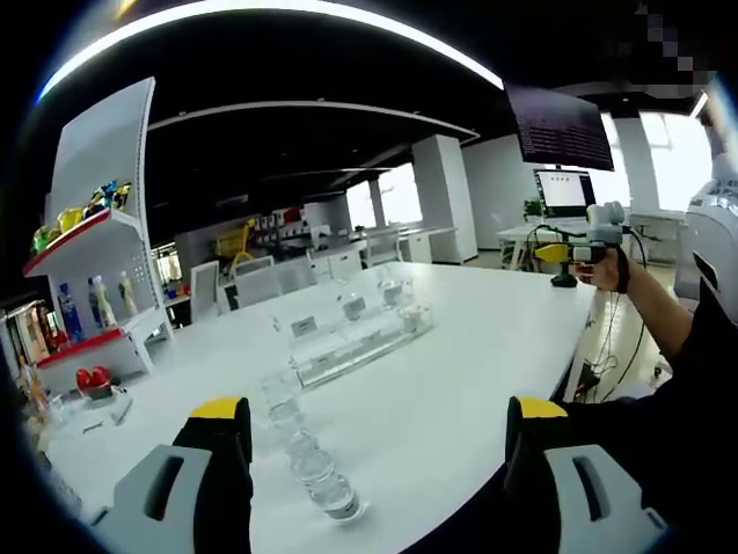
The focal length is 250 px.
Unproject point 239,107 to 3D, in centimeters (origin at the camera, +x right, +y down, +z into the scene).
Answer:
(-148.7, -192.3, 199.1)

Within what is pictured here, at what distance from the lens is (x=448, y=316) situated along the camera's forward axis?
61.4 cm

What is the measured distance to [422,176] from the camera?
4.59 m

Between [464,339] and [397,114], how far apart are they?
3716mm

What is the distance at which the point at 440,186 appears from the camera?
4291 millimetres

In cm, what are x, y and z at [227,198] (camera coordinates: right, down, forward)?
(-337.5, -186.6, 493.7)

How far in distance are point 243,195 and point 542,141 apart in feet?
19.49

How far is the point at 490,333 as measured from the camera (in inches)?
18.96

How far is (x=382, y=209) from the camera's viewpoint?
5.96 m

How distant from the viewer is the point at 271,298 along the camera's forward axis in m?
1.26

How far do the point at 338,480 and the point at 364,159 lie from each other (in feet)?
19.41

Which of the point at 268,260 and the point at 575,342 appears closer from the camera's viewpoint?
the point at 575,342

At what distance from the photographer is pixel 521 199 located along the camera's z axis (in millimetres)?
4217

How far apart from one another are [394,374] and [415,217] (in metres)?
5.41

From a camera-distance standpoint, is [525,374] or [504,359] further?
[504,359]

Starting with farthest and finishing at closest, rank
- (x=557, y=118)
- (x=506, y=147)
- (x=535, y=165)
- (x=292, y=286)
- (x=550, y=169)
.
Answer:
(x=506, y=147)
(x=535, y=165)
(x=292, y=286)
(x=550, y=169)
(x=557, y=118)

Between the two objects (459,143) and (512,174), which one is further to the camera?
(459,143)

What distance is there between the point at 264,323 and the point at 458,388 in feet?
2.34

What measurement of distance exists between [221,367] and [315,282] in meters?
0.89

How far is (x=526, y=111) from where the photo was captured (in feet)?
2.10

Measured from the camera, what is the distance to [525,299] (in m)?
0.60

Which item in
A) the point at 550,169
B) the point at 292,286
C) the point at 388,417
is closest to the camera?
the point at 388,417

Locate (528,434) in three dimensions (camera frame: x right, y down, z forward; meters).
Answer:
(0.057, 0.057, 0.061)
